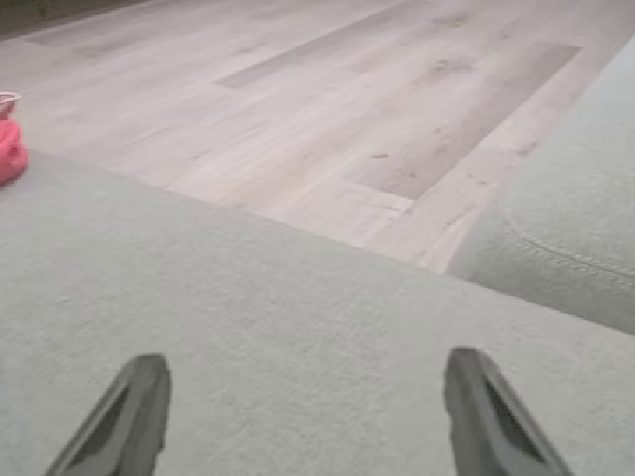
How far back from the lens is pixel [16, 331]? Tell me briefly. Maybe 0.326 meters.
which one closer to camera, pixel [436, 323] or pixel [357, 224]? Answer in a sentence. Pixel [436, 323] is in front.
How far back from the lens is pixel [98, 335]? Answer in a sentence. It's 0.325 meters away.
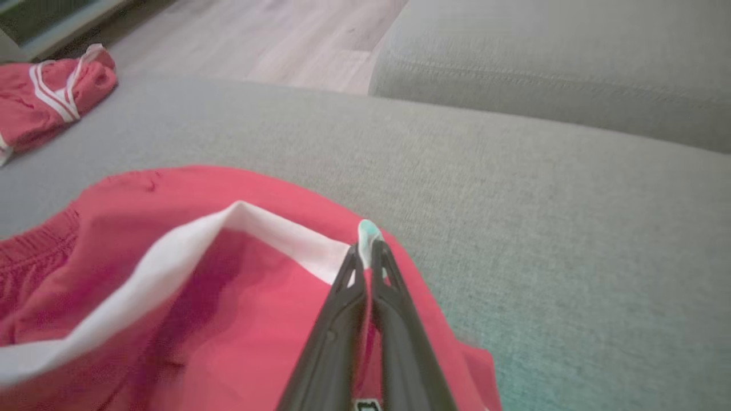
How far back from the lens is pixel [65, 128]? Tell me briefly. Maybe 0.310 meters.
which one closer to camera, pixel [562, 256] or pixel [255, 115]? Answer in a sentence. Pixel [562, 256] is in front.
How far back from the lens is pixel [121, 108]? Answer in a sentence. It's 0.313 meters away.
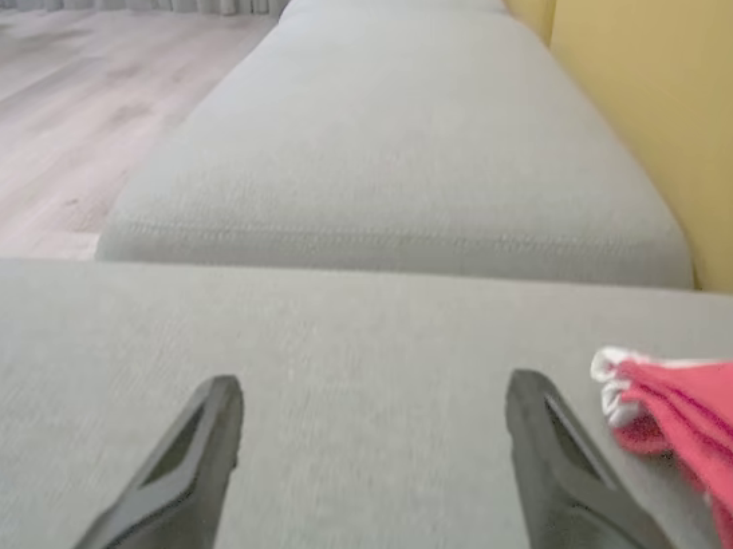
How far back from the lens is pixel [658, 259]? Tell me briefly. Maybe 0.587 meters.
which one closer to camera, pixel [311, 154] or pixel [531, 82]? Answer in a sentence. Pixel [311, 154] is in front.
How far back from the lens is pixel [626, 362]? Answer in a sentence. It's 0.290 meters away.
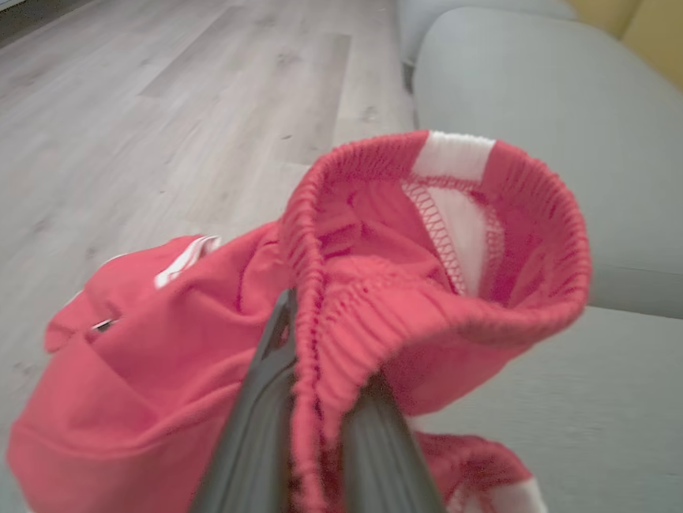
How far back from the lens is pixel [674, 213]? Tell me briefly. Maybe 0.552 meters.
which one closer to camera, pixel [327, 53] or pixel [228, 228]? Answer in a sentence. Pixel [228, 228] is in front.
How far back from the lens is pixel [598, 35]? Answer in a sentence. It's 1.146 meters away.
